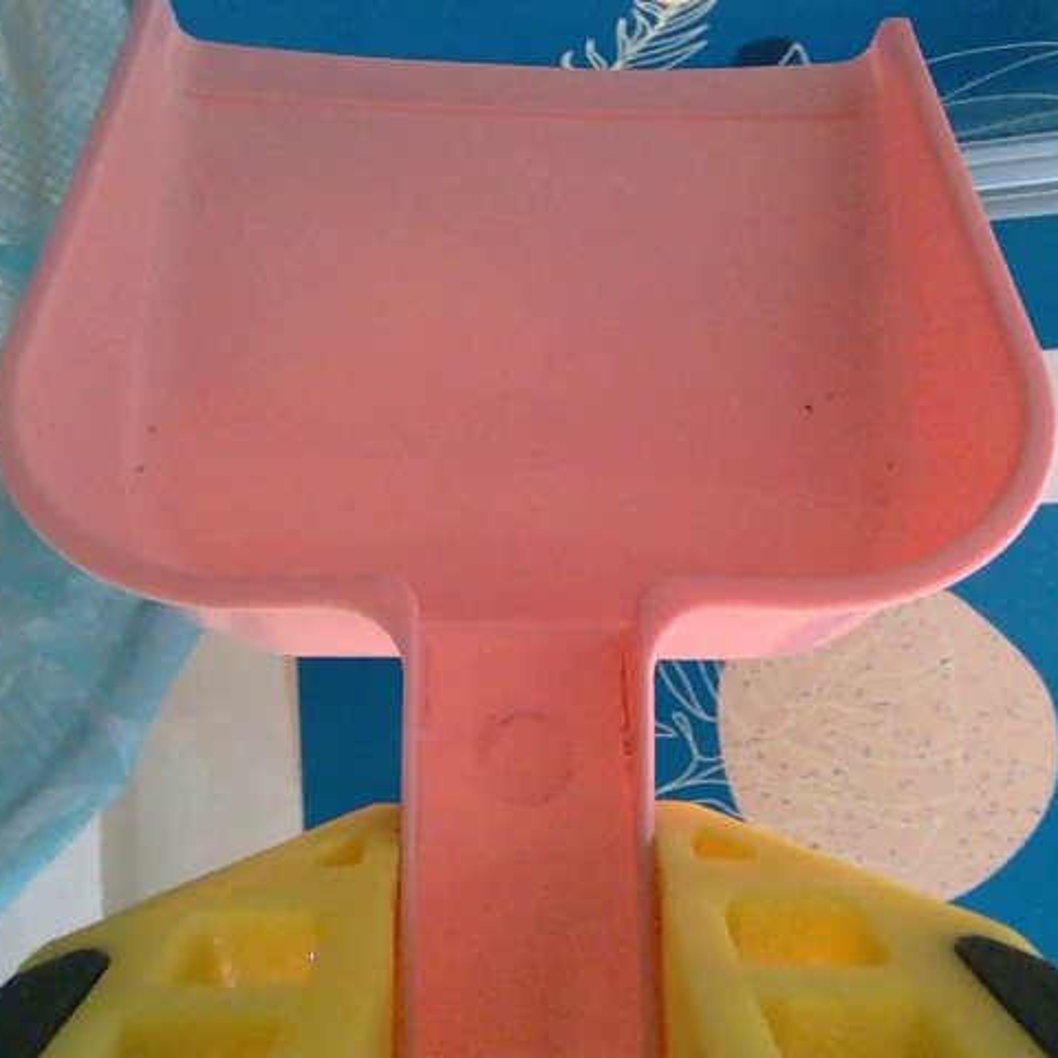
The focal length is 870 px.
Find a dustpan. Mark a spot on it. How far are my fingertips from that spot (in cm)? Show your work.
Where the fingertips would meet: pixel (529, 850), depth: about 9.4 cm
Dustpan: pixel (525, 375), depth: about 14.6 cm
Ahead = object depth - fingertip depth = 14.6 - 9.4 = 5.2 cm
Right of the fingertips: about 0.0 cm
Down from the fingertips: about -6.0 cm
Distance = sqrt(ahead^2 + right^2 + down^2) = sqrt(5.2^2 + 0.0^2 + (-6.0)^2) = 7.9 cm
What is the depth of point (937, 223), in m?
0.139
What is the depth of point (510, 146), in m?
0.159
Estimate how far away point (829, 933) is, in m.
0.074
